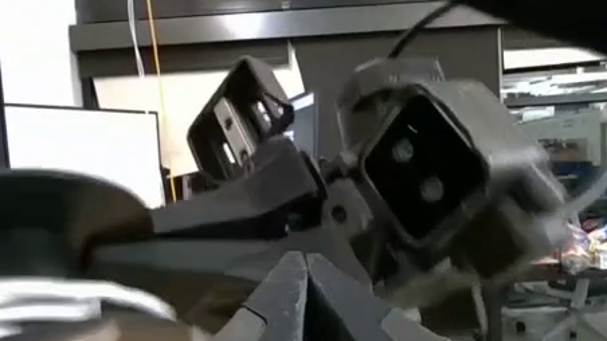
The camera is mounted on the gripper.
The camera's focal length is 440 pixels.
If you stretched a string from the spot at pixel (130, 59) straight to the spot at pixel (596, 234), how long would it be? (in m)
approx. 3.2 m
which is deeper the spot at pixel (557, 58) or the spot at pixel (181, 294)
the spot at pixel (557, 58)
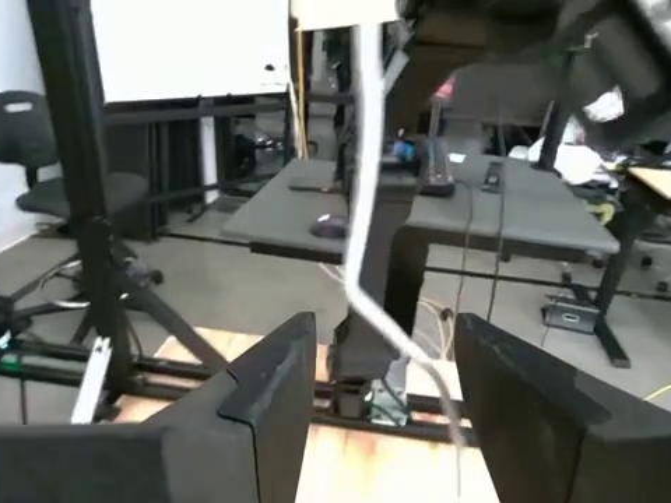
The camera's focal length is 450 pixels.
If you stretched a string from the spot at pixel (326, 99) straight to the spot at pixel (178, 45), how long would it be? (in m)
approx. 1.2 m
which is deeper the spot at pixel (208, 201) or the spot at pixel (329, 173)
the spot at pixel (208, 201)
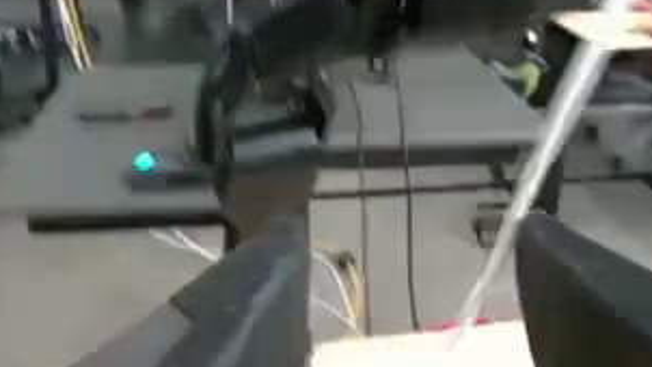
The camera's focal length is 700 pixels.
If you stretched a string from the spot at pixel (83, 266) straight to the spot at pixel (439, 188), how long would it be? (in m)
approx. 1.5 m
which is deeper the spot at pixel (439, 188) or the spot at pixel (87, 275)
the spot at pixel (439, 188)
